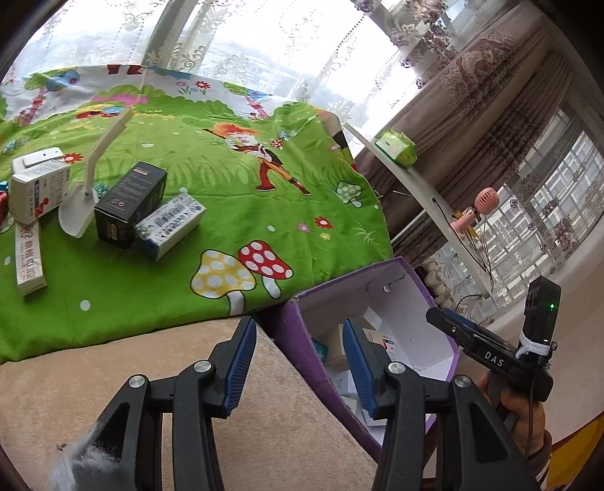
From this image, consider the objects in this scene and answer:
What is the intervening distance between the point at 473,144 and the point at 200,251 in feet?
5.070

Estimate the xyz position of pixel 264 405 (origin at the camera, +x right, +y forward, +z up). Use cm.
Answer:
(-2.0, 11.8, -8.5)

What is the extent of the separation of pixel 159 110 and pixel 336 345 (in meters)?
0.560

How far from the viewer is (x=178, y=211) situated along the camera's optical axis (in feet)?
0.647

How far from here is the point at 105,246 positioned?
0.520 ft

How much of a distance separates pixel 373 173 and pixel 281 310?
39.86 inches

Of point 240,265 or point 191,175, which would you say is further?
point 191,175

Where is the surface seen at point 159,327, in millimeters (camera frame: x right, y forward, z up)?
(-107, 152, -51)

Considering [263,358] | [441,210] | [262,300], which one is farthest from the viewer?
[441,210]

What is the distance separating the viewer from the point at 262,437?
0.097 metres

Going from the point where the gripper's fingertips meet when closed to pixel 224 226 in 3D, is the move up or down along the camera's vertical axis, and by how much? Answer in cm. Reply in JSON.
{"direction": "up", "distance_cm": 7.5}

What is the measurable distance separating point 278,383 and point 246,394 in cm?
2.9

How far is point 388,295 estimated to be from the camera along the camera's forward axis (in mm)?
467

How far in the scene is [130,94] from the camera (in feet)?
1.053

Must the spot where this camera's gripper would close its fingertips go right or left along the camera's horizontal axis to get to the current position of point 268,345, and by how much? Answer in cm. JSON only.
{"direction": "left", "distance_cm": 2.4}

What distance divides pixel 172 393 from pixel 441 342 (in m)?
0.479

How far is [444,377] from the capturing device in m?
0.318

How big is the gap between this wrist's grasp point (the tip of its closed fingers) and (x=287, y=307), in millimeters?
108

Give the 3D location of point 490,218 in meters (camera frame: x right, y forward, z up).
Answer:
(1.479, 1.313, 0.326)

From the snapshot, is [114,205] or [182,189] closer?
[114,205]

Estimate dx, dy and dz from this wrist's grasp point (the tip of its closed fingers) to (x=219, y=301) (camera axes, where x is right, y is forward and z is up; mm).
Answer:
(-69, 64, 0)

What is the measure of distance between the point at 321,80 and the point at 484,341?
808 millimetres

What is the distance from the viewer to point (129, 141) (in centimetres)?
25.1

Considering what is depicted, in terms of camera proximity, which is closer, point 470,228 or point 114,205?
point 114,205

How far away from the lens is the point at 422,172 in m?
1.085

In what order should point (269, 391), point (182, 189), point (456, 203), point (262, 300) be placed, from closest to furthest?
point (269, 391) < point (262, 300) < point (182, 189) < point (456, 203)

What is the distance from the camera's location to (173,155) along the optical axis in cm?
28.3
